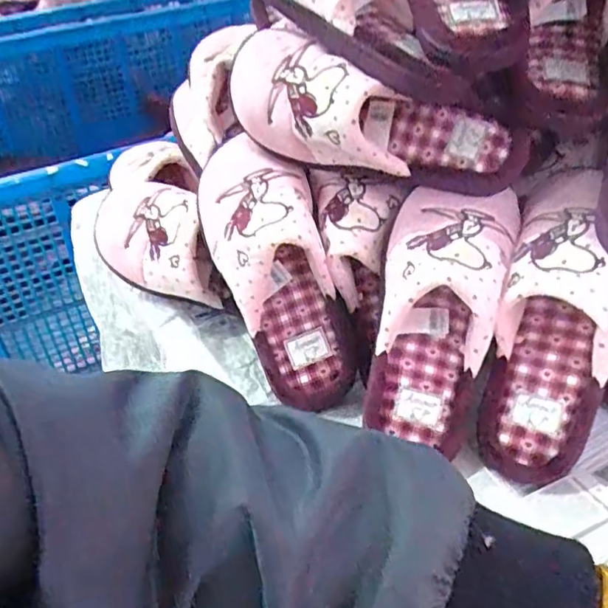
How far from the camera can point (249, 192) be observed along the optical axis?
489 millimetres

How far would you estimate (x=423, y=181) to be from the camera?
47.2cm

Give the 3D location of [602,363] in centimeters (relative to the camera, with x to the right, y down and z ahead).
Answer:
(20.6, 4.1, 40.8)

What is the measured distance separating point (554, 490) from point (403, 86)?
31.7cm

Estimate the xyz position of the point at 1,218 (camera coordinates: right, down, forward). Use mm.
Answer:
(-405, -114, 793)

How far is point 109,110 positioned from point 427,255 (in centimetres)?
130.7

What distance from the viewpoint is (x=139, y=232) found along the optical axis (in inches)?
22.13

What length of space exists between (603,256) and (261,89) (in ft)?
0.945

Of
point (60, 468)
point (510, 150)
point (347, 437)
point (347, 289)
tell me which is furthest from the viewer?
point (347, 289)

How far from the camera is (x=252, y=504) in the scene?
242 mm

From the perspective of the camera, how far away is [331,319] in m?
0.498

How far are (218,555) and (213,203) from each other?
0.325 metres

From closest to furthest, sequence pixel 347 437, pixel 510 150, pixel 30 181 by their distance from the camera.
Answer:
pixel 347 437 → pixel 510 150 → pixel 30 181

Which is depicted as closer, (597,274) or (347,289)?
(597,274)

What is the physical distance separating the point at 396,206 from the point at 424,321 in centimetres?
10.7

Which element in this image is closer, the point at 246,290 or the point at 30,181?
the point at 246,290

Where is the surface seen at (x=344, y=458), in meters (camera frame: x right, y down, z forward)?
(0.018, 0.068, 0.261)

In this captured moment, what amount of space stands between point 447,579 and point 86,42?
1316mm

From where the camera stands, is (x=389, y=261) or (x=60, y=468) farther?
(x=389, y=261)

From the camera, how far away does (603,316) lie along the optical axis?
390 millimetres

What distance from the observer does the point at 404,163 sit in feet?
1.520

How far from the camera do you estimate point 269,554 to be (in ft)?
0.771

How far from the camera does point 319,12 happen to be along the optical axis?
1.477 ft
